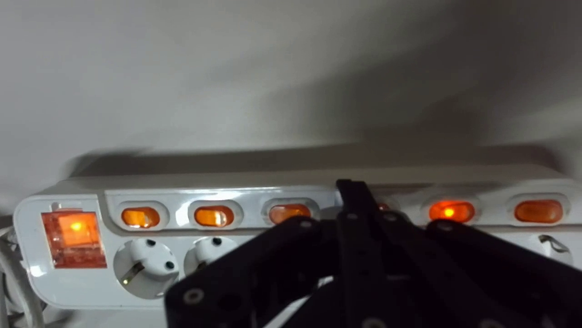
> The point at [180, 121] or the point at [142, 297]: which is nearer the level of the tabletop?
The point at [180, 121].
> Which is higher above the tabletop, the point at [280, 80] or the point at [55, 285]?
The point at [55, 285].
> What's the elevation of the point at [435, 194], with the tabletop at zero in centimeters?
3.5 cm.
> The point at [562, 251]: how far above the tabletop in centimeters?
3.6 cm.
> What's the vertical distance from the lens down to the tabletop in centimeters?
20.1 cm.
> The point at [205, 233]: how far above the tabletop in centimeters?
3.6 cm.
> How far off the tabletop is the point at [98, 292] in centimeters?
3.9 cm.
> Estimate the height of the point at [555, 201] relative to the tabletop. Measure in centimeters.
3.6 cm.
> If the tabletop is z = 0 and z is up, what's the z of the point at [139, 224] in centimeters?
3.6 cm.
